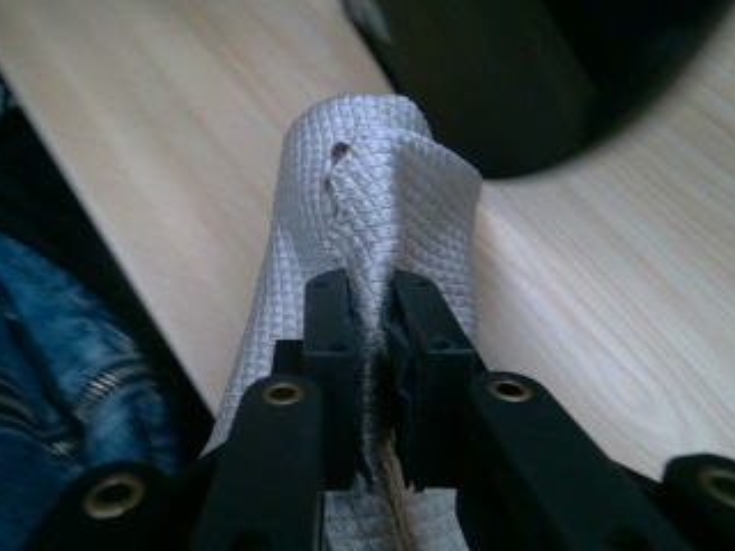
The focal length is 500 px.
Which sits in front relative to the camera, point (12,490) or point (37,177)?
Options: point (12,490) | point (37,177)
point (12,490)

Point (95,361) is how far from the camera?
Options: 13.1 in | 7.5 in
7.5 in

From the camera's point of view, is point (205,471) more than 4.5 in away?
Options: No | Yes
No

What's the depth of point (212,120) in this frame?
Options: 8.3 in | 2.0 in | 1.0 in | 4.0 in
8.3 in

Please give distance of point (12,490) from point (95,361).
Options: 3.6 in | 1.3 in | 2.1 in | 0.8 in
2.1 in

Find the difference in distance from the camera, point (715,40) versus point (444,228).
Options: 15.9 in | 3.9 in | 7.9 in | 32.0 in
3.9 in

Point (37,177) is how far from point (444,228)?
Options: 9.8 in | 30.9 in | 21.1 in | 14.4 in
9.8 in

